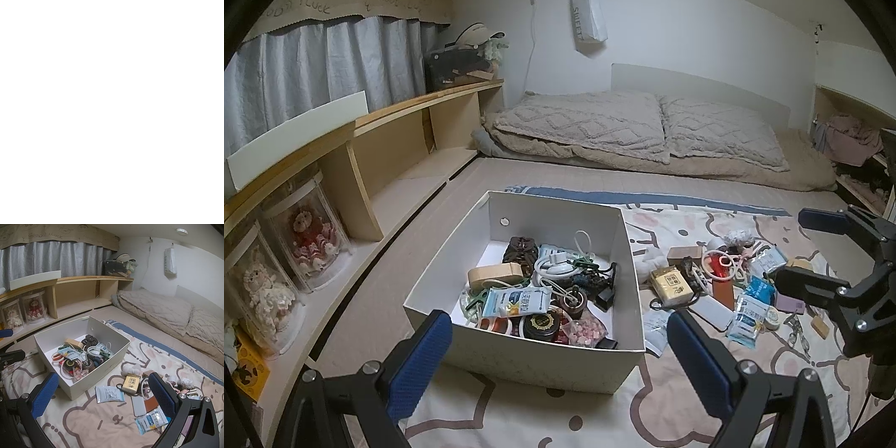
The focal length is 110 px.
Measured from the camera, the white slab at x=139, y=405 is 28.9 centimeters away.
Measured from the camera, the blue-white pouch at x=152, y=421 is 23.3 centimeters away.
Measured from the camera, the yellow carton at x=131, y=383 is 34.7 centimeters away.
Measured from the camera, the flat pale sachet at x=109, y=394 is 31.6 centimeters away.
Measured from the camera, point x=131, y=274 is 119.4 centimeters away.
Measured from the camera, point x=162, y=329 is 82.3 centimeters away.
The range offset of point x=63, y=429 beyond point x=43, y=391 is 12.0 centimeters.
